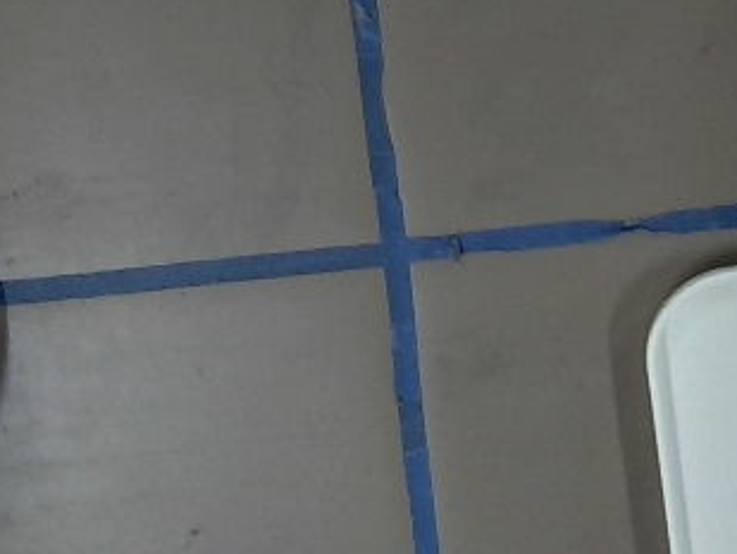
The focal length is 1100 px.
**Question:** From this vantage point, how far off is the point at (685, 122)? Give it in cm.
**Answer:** around 40.8 cm

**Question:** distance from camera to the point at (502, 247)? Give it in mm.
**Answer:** around 427 mm

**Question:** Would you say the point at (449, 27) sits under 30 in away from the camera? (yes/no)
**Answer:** yes

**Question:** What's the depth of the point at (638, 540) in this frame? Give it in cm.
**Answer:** around 46.2 cm

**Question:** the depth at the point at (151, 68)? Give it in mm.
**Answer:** around 414 mm

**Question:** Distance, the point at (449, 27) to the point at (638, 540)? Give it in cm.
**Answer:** around 22.7 cm

